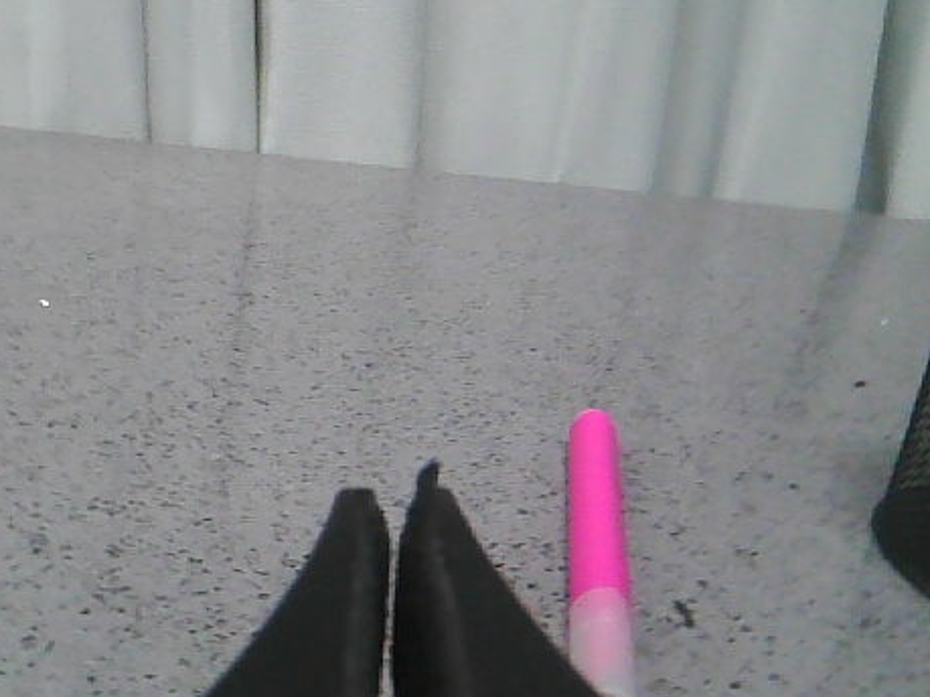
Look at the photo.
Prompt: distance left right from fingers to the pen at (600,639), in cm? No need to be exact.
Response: 5 right

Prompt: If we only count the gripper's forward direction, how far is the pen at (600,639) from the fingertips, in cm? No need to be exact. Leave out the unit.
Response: 9

